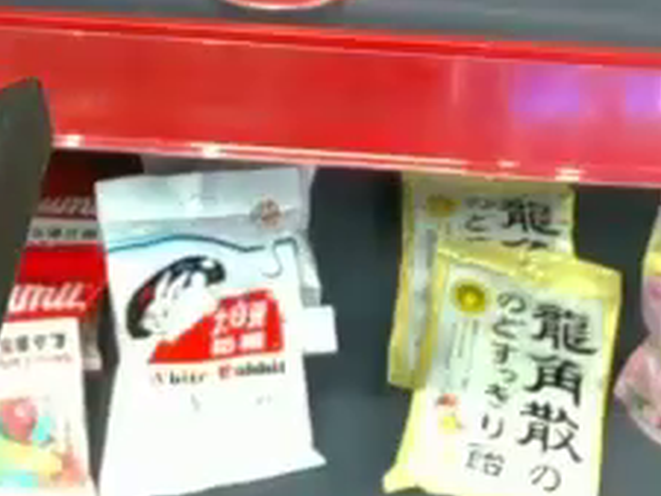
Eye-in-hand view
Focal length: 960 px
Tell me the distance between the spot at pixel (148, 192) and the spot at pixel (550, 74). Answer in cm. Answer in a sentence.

As the crow flies, the spot at pixel (148, 192) to the spot at pixel (550, 74) is 45.5 centimeters.

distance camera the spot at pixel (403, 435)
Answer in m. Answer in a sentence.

The estimated depth of the spot at pixel (403, 435) from the camera is 0.635 meters.

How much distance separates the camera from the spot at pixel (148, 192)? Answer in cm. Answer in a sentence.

The spot at pixel (148, 192) has a depth from the camera of 68.1 centimeters.

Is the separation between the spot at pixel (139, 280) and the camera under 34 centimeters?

No.

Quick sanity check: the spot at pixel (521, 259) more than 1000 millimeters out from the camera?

No.

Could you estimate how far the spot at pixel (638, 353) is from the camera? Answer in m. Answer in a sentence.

Seen from the camera, the spot at pixel (638, 353) lies at a depth of 0.632 meters.

